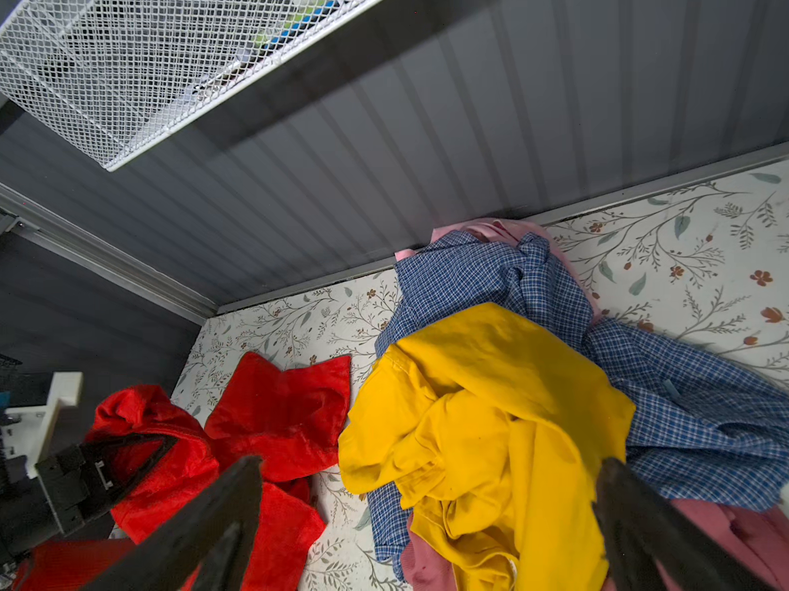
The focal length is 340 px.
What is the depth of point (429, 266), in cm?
43.2
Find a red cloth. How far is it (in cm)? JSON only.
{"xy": [278, 417], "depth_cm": 55.4}
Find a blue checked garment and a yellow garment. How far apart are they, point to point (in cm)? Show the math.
Blue checked garment: pixel (719, 435), depth: about 25.2 cm
Yellow garment: pixel (488, 419), depth: about 26.9 cm
Difference across the image: about 17.0 cm
Depth difference = 26.9 - 25.2 = 1.7 cm
Total distance = sqrt(difference across the image^2 + depth difference^2) = sqrt(17.0^2 + 1.7^2) = 17.1 cm
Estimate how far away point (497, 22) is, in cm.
33.8
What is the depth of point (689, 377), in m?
0.32
